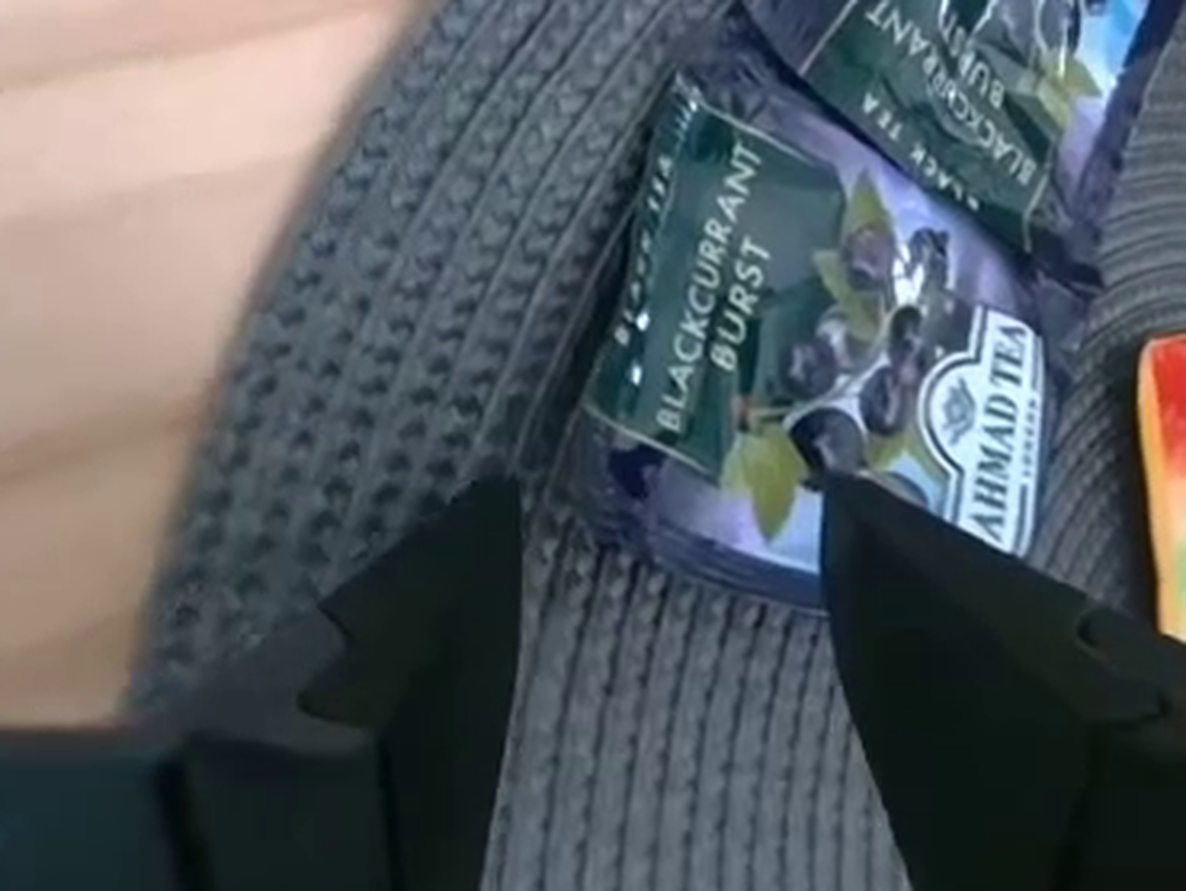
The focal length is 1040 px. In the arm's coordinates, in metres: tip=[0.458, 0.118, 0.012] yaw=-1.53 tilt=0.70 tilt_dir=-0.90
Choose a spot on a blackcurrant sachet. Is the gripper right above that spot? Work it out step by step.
Blackcurrant sachet: pixel (812, 341)
Spot straight below the gripper: (652, 525)
Gap right in the image ≈ 0.021 m
Gap up in the image ≈ 0.020 m
Image right, in the arm's axes = (cos(yaw), sin(yaw)) = (cos(-1.53), sin(-1.53)) = (0.041, -0.999)
Image up, in the arm's axes = (-sin(yaw), cos(yaw)) = (0.999, 0.041)
Move = gap right · image right + gap up · image up = 0.021 · (0.041, -0.999) + 0.020 · (0.999, 0.041) = (0.021, -0.020) m
Target = tip + move = (0.458, 0.118) + (0.021, -0.020) = (0.479, 0.098) m
Distance to move = √(0.021² + (-0.020)²) = 0.029 m
Lined up (within 0.02 m)? 0.029 ≥ 0.02, so no
